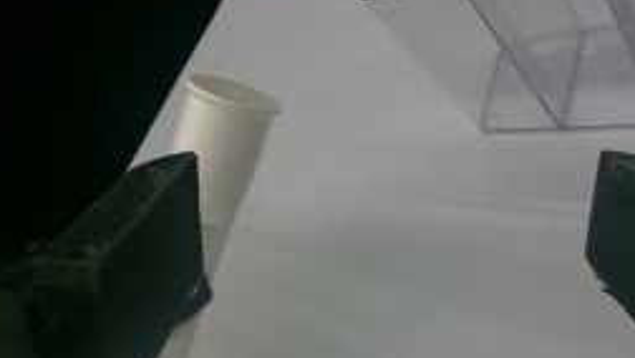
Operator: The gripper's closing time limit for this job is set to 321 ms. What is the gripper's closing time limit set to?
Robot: 321 ms
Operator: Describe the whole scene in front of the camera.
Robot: A pale cylindrical object with a rimmed end lies or stands on a white surface, partly hidden by a dark gripper finger on the left. Part of a clear, see-through box-like object is at the top right, and another dark finger is at the right edge. The upper left corner is black.
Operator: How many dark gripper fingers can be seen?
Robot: Two
Operator: What's the distance from my viewpoint to the spot at pixel (497, 66), in inches? A rough figure will do. Reply in plain English.
Robot: It's about 8 inches away.
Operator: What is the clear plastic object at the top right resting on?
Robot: The white surface
